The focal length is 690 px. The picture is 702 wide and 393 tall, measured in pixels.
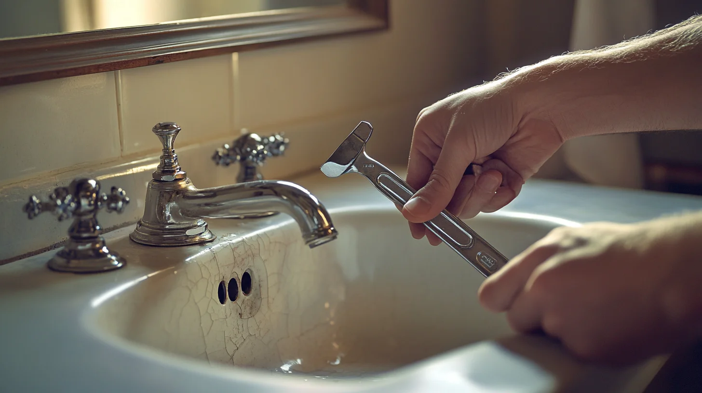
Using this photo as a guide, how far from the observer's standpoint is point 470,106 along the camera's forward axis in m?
0.65

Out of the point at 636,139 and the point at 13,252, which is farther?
the point at 636,139

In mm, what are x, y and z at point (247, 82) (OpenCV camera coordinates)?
(-120, -131, 796)

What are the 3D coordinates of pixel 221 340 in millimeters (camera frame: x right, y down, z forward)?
(-114, 128, 611)

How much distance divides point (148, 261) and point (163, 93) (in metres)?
0.20

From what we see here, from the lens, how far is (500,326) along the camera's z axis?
69 centimetres

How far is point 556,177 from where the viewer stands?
1.15m

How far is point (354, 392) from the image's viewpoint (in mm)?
378

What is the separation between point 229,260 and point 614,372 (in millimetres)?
344

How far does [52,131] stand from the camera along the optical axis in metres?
0.60

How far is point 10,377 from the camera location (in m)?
0.40

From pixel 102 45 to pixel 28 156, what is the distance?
116 millimetres

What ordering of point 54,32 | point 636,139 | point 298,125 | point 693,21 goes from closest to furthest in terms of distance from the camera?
point 54,32, point 693,21, point 298,125, point 636,139

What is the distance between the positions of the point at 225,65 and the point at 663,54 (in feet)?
1.46

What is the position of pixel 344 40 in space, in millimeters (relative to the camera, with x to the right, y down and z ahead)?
(-9, -212, 934)

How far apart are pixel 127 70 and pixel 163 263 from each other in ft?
0.65

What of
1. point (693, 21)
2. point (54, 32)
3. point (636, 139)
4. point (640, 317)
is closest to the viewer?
point (640, 317)

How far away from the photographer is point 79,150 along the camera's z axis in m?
0.63

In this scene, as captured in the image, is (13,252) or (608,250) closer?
(608,250)

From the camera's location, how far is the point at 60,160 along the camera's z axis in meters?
0.61

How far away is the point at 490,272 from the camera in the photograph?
1.85 feet

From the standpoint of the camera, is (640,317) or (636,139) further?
(636,139)

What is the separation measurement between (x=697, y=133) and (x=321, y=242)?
81 cm
